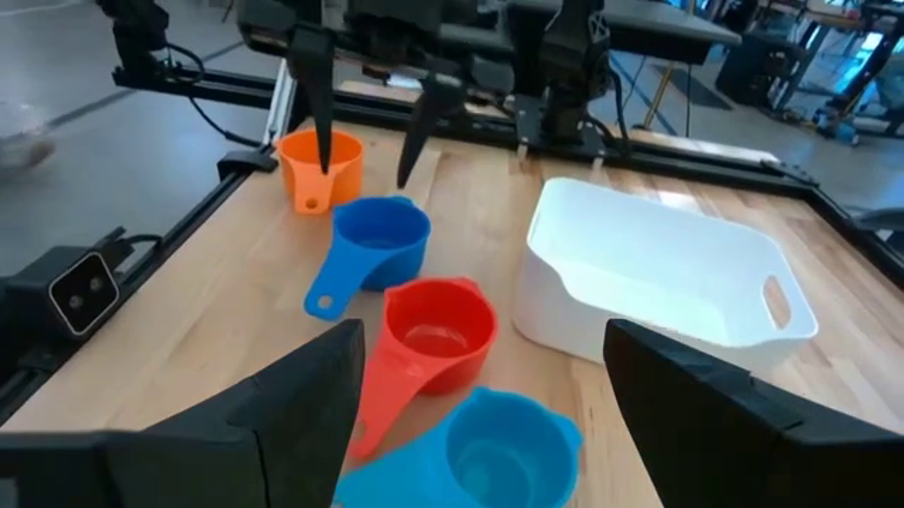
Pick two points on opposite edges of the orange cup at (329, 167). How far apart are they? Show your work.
Real size ≈ 7.6 cm
Edge pixels: (284, 177), (362, 160)
Size in the image = √((362 - 284)² + (177 - 160)²) = 80 px
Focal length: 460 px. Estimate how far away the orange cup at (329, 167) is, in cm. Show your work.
Distance from the camera = focal length × real size / size in the image = 460 × 7.6 / 80 = 43.7 cm
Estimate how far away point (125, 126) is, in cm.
229.8
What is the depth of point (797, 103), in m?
3.745
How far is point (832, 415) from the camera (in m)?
0.062
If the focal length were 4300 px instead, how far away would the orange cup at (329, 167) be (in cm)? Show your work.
Distance from the camera = focal length × real size / size in the image = 4300 × 7.6 / 80 = 408.5 cm
